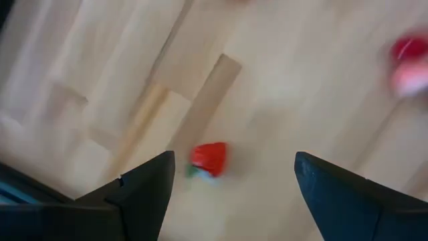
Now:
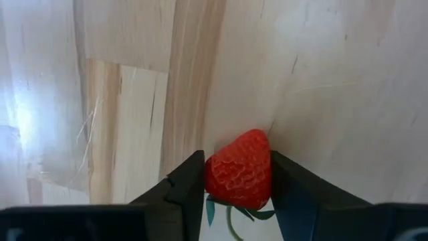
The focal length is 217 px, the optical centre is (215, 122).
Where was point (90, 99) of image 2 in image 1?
[143, 100]
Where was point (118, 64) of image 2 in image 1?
[168, 89]
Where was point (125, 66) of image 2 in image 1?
[172, 91]
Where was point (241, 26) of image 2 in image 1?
[233, 95]
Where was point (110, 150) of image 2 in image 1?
[140, 130]
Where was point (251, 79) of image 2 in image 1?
[230, 120]
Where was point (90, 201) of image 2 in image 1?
[111, 158]
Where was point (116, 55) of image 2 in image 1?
[169, 84]
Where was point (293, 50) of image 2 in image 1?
[252, 113]
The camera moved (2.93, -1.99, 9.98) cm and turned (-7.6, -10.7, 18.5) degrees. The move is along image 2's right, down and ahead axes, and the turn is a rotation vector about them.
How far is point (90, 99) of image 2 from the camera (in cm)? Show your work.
Same point in image 1: (143, 100)
Lens distortion: small
With the camera's turn undone = (143, 100) rotated by (7.6, 10.7, -18.5) degrees = (177, 90)
Parallax in x = 177 - 90 = 87 px
Pixels from centre = 177 - 215 = -38 px
Depth = (focal length * move right - pixels from centre * move ahead) / parallax = (217 * 2.93 - (-38) * 9.98) / 87 = (635.81 - (-379.24)) / 87 = 1015.05 / 87 = 11.7 cm
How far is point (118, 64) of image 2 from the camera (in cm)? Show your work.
Same point in image 1: (168, 89)
Lens distortion: small
With the camera's turn undone = (168, 89) rotated by (7.6, 10.7, -18.5) degrees = (195, 71)
Parallax in x = 195 - 118 = 77 px
Pixels from centre = 195 - 215 = -20 px
Depth = (focal length * move right - pixels from centre * move ahead) / parallax = (217 * 2.93 - (-20) * 9.98) / 77 = (635.81 - (-199.6)) / 77 = 835.41 / 77 = 10.8 cm
